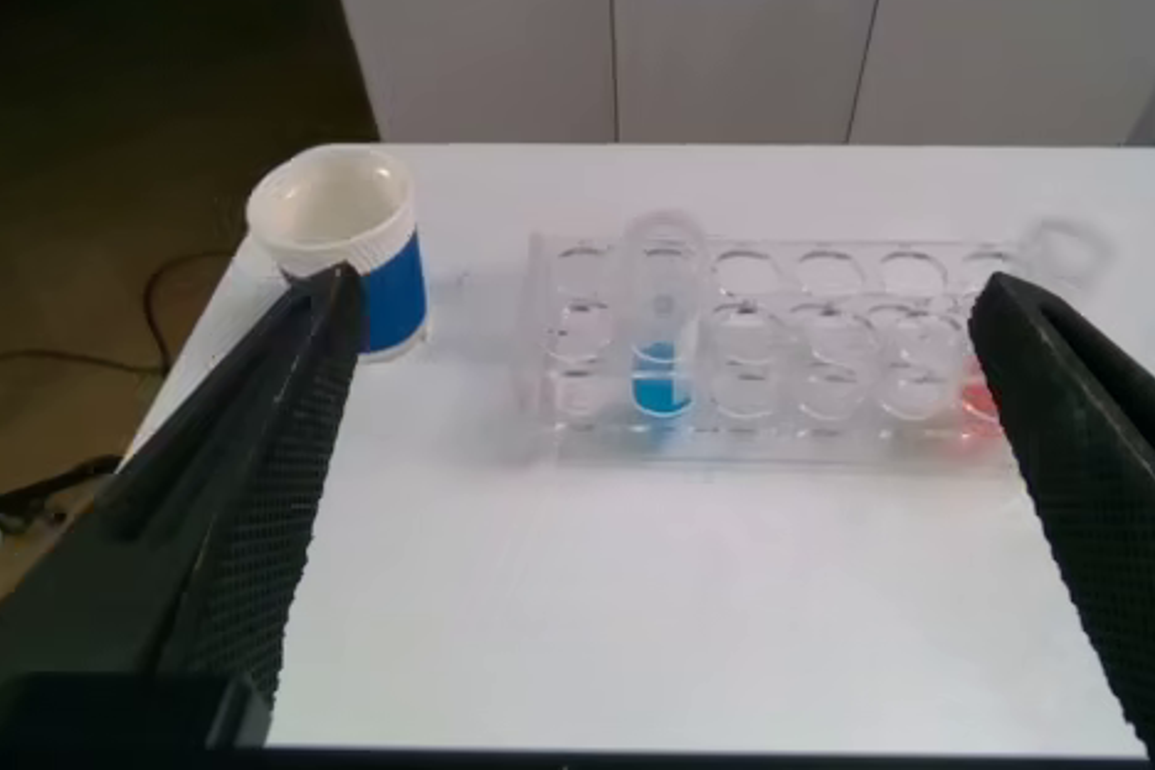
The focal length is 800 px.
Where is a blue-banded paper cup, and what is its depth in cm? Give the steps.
Position in the image: (329, 211)
Opposite edges: (291, 160), (426, 312)
Apparent size = sqrt((426 - 291)**2 + (312 - 160)**2) = 203 px
True size ~ 9.9 cm
Depth = focal length * true size / apparent size = 800 * 9.9 / 203 = 39.0 cm
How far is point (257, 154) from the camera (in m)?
1.87
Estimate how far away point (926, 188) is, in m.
0.49
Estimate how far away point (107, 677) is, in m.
0.06
